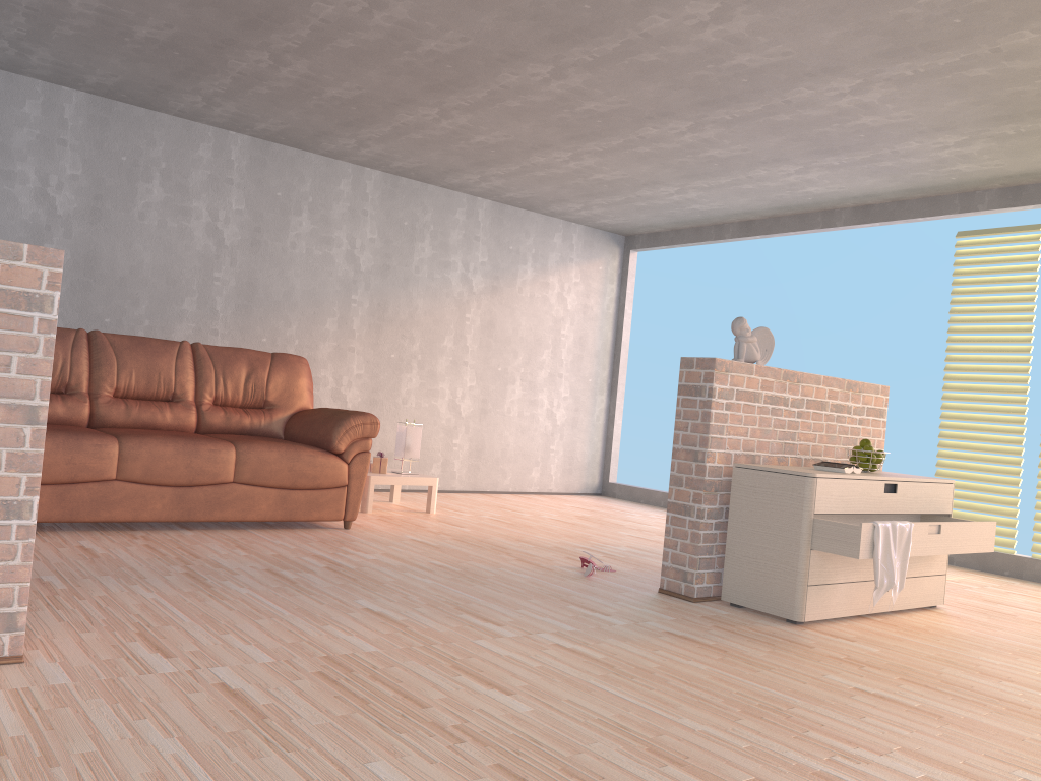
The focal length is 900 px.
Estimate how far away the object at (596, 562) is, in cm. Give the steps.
Opposite edges: (581, 553), (614, 572)
Physical size ≈ 18.5 cm
Size in pixels = √((614 - 581)² + (572 - 553)²) = 38 px
Depth = focal length · physical size / size in pixels = 900 · 18.5 / 38 = 438.2 cm
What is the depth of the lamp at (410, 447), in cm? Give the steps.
Opposite edges: (411, 422), (407, 472)
Physical size ≈ 34.8 cm
Size in pixels = √((411 - 407)² + (472 - 422)²) = 50 px
Depth = focal length · physical size / size in pixels = 900 · 34.8 / 50 = 626.4 cm
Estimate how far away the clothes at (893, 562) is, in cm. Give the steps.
Opposite edges: (893, 521), (892, 604)
Physical size ≈ 33.1 cm
Size in pixels = √((893 - 892)² + (604 - 521)²) = 83 px
Depth = focal length · physical size / size in pixels = 900 · 33.1 / 83 = 358.9 cm
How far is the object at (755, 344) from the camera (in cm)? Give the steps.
Opposite edges: (742, 316), (742, 361)
Physical size ≈ 20.9 cm
Size in pixels = 361 - 316 = 45 px
Depth = focal length · physical size / size in pixels = 900 · 20.9 / 45 = 418.0 cm
